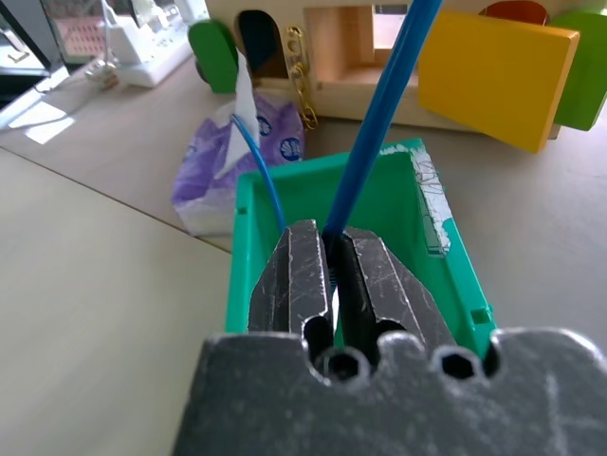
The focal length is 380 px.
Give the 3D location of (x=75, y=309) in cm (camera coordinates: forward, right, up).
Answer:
(31.7, -19.1, -6.9)

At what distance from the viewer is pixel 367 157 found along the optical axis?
80 millimetres

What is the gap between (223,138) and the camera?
13.58 inches

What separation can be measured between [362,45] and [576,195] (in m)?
0.248

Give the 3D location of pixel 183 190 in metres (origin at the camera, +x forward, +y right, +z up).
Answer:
(0.322, -0.099, 0.032)

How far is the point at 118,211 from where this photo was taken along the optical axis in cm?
39.0

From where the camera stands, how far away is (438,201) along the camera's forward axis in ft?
0.669

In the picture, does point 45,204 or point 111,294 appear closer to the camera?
point 111,294

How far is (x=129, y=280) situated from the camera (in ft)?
1.059

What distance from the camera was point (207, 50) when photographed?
0.383 meters

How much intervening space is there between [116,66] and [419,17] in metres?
0.598

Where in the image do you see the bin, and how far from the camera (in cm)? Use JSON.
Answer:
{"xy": [432, 275], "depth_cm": 20.1}

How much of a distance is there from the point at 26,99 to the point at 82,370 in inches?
23.12

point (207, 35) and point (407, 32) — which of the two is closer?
point (407, 32)

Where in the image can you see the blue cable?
(379, 113)

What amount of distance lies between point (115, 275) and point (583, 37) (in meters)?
0.396

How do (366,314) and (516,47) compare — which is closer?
(366,314)

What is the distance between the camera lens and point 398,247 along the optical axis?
0.840ft

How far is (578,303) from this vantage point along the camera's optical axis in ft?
0.720
